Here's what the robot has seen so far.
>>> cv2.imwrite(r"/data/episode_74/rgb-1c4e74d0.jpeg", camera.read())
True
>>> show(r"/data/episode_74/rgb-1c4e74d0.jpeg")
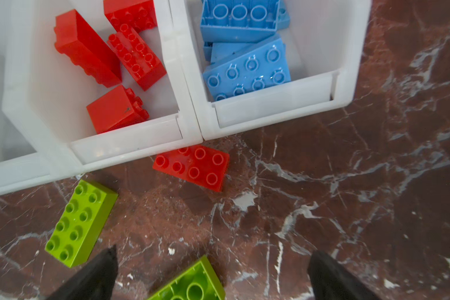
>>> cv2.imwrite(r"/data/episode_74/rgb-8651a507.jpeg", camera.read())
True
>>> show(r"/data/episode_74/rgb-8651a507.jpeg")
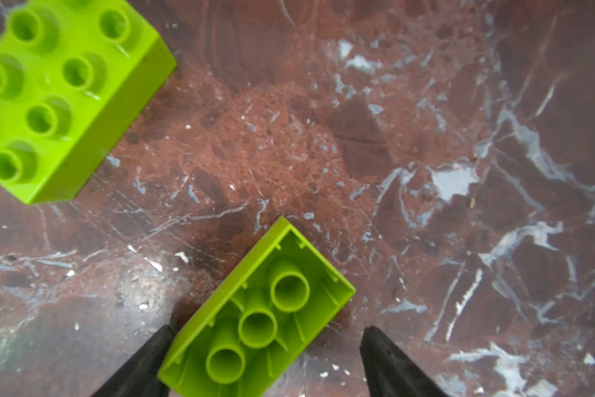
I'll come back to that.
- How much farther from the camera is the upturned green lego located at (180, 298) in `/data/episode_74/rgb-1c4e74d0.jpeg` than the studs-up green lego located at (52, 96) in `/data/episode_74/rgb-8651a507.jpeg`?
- 0.083 m
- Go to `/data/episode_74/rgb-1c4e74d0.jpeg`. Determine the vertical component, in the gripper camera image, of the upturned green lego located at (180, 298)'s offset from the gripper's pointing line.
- down by 0.077 m
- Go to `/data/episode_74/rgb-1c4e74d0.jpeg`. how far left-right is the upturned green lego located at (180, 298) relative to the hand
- left by 0.021 m
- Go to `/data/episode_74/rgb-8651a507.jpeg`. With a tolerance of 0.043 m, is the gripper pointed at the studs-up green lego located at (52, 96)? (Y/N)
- N
